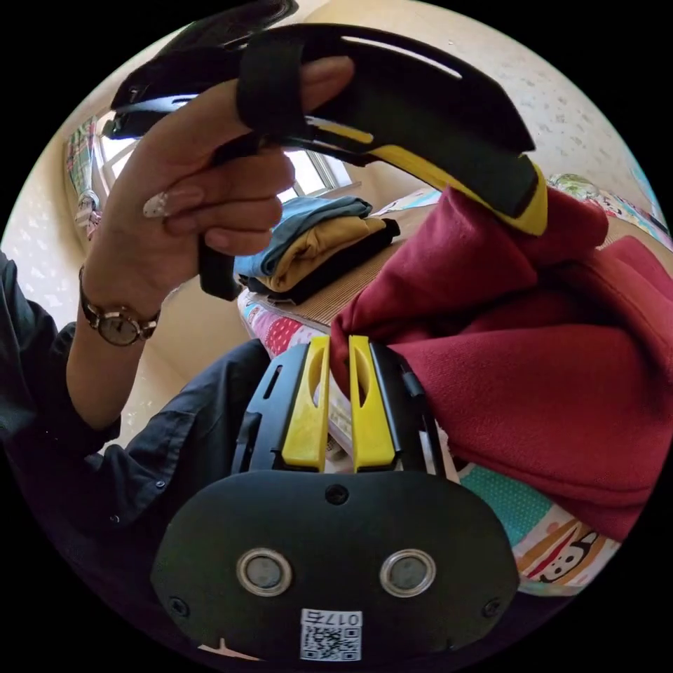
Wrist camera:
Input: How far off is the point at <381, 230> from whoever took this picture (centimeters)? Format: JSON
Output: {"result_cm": 47}
